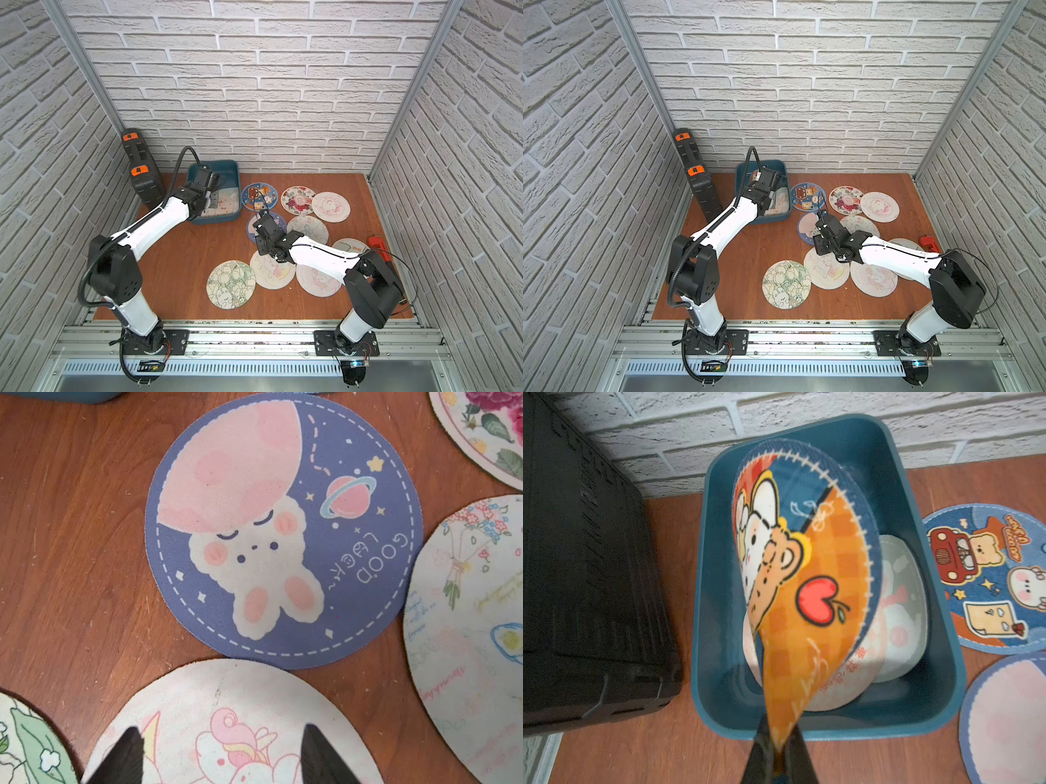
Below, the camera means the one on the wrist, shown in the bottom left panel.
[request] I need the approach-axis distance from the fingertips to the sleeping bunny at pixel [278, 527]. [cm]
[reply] About 12.6 centimeters
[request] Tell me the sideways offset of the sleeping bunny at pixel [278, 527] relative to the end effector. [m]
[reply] Right by 0.033 meters
